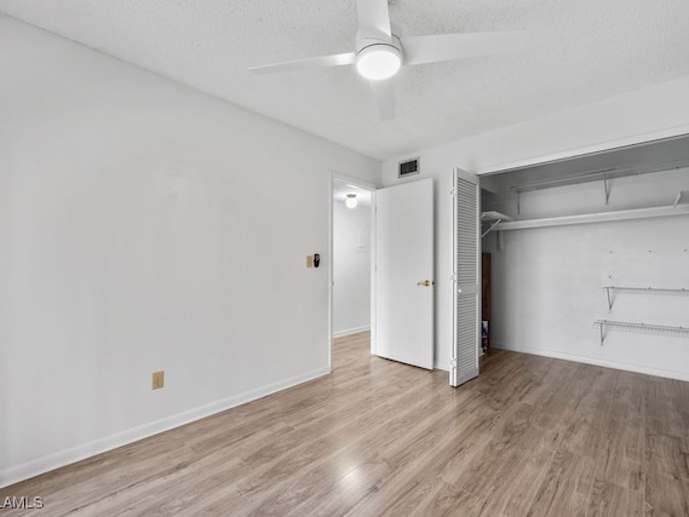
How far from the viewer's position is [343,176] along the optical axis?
12.3 feet

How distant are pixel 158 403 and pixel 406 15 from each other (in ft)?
9.67

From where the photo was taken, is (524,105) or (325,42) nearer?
(325,42)

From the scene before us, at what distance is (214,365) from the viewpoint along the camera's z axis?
263 cm

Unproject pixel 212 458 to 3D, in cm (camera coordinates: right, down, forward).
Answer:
(-82, 125, 203)

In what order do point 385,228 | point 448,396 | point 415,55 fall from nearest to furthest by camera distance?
point 415,55 → point 448,396 → point 385,228

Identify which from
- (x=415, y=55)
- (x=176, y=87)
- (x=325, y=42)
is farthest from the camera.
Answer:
(x=176, y=87)

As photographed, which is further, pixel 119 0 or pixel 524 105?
pixel 524 105

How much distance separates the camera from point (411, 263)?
3.79 m

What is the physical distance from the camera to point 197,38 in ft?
6.47

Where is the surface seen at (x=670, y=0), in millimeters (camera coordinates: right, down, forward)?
(1673, -1323, 1651)

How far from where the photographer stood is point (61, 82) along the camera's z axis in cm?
196

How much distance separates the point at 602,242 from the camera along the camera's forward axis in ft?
12.5

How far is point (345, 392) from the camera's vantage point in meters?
3.02

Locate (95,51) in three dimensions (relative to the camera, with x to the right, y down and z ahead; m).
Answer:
(-1.59, -1.32, 2.09)

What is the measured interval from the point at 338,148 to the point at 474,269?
2008 millimetres

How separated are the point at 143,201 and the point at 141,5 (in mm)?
1136

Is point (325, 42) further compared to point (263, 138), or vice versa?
point (263, 138)

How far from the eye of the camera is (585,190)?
3975 mm

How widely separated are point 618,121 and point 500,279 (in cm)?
245

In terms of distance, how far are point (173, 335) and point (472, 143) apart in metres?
3.37

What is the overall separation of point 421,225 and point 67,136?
10.2ft

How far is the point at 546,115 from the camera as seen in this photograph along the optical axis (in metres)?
2.96
